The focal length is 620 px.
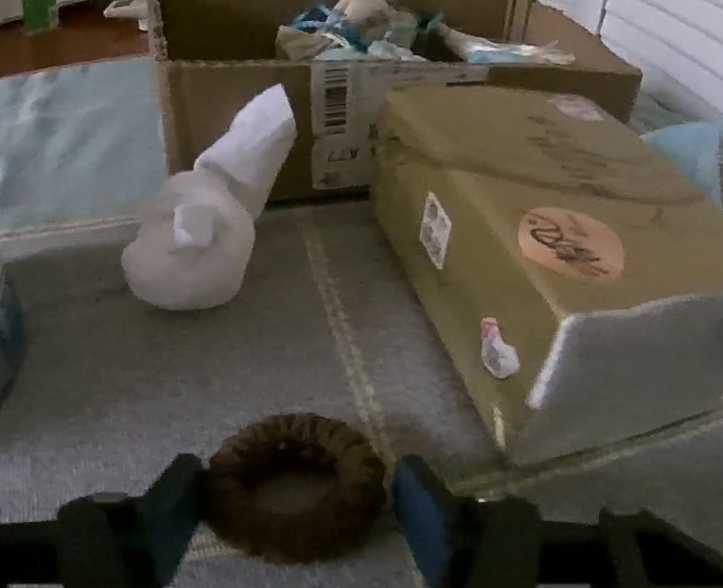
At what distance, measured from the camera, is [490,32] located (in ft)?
1.212

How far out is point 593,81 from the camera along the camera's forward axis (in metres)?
0.260

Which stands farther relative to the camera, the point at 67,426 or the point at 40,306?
the point at 40,306

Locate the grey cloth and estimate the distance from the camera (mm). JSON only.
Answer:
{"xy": [225, 346], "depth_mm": 202}

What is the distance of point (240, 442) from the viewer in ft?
0.504

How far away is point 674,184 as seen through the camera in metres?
0.190

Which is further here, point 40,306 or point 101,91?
point 101,91

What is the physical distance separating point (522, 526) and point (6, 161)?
12.18 inches

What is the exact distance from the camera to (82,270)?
0.226 m

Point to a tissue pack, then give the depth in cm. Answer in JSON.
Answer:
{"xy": [557, 229], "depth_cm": 15.8}

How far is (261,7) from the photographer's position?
12.78 inches

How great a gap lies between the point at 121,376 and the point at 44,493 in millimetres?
48

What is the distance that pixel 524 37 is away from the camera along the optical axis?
360 millimetres

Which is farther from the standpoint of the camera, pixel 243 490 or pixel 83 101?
pixel 83 101

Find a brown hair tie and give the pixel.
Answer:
(297, 486)

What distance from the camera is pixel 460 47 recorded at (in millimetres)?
352

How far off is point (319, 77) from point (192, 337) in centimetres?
10.9

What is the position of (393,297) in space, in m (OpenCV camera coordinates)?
(0.011, 0.001, 0.226)

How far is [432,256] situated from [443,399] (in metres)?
0.046

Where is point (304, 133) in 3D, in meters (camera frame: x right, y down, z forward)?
(-0.022, -0.064, 0.243)
